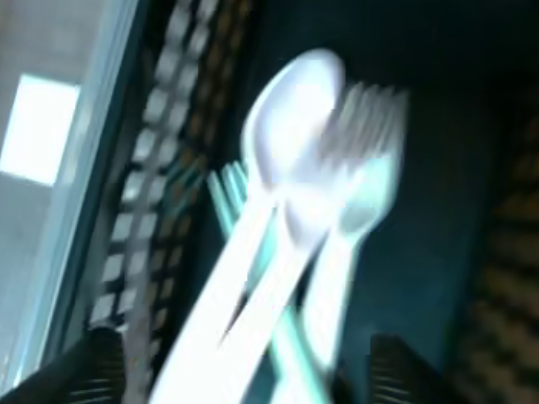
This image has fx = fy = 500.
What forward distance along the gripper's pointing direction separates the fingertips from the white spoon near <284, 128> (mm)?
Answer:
Still 109 millimetres.
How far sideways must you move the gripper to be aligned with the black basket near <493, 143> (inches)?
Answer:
Something like 3.6 inches right.
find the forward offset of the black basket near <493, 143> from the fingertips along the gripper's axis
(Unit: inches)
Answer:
4.0 inches along the approach axis.
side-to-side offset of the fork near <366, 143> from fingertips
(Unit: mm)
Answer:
My estimate is 46 millimetres right.
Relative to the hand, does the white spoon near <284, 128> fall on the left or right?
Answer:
For the white spoon near <284, 128>, it's right.
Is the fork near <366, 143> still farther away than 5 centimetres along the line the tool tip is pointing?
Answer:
yes
